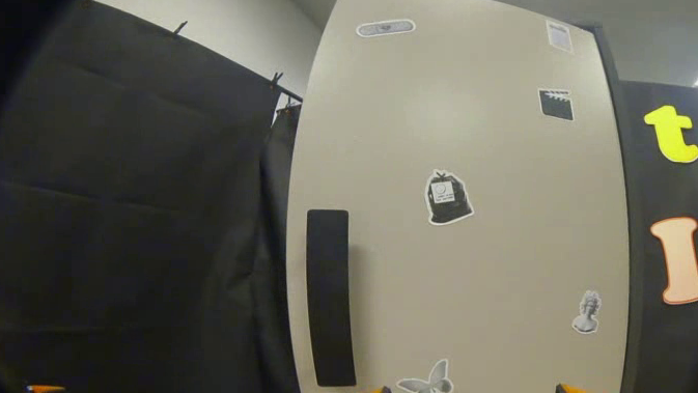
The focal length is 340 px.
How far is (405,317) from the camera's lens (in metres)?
0.27

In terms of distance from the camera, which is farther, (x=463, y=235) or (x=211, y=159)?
(x=211, y=159)

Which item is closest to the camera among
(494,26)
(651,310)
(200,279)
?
(494,26)

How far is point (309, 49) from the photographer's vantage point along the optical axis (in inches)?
95.56

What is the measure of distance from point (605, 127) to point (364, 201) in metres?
0.28

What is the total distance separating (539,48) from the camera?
0.31 metres

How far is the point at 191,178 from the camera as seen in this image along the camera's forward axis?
1.04 meters

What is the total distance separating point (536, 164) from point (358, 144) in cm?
17.4

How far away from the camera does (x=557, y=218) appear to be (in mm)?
271

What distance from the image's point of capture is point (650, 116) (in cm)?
78.2

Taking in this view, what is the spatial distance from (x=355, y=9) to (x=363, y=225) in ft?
0.94

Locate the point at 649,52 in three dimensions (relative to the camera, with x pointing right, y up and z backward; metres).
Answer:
(1.972, 1.373, -1.462)

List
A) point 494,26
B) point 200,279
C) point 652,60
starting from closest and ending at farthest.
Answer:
1. point 494,26
2. point 200,279
3. point 652,60

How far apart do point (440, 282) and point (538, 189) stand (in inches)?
5.53

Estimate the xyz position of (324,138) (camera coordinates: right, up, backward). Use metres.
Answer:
(-0.026, 0.061, -0.311)

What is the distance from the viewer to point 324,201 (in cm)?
29.8

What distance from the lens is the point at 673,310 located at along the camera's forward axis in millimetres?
520

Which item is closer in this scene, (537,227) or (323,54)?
(537,227)

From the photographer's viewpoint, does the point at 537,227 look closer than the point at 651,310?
Yes

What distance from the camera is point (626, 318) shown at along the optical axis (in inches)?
9.31

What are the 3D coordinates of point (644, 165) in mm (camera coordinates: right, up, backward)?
(902, 157, -734)

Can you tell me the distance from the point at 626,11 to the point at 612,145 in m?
2.33

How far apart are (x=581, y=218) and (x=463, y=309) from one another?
0.526 ft
